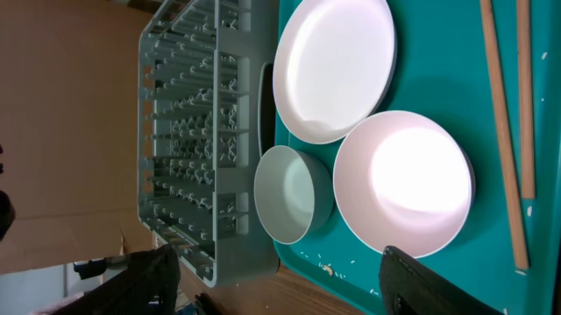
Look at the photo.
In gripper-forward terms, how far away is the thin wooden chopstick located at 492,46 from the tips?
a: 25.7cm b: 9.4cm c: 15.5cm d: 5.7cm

c

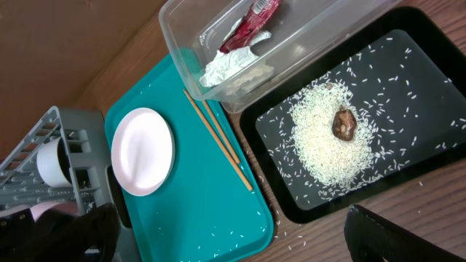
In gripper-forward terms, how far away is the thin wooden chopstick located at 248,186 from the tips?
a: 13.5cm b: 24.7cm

b

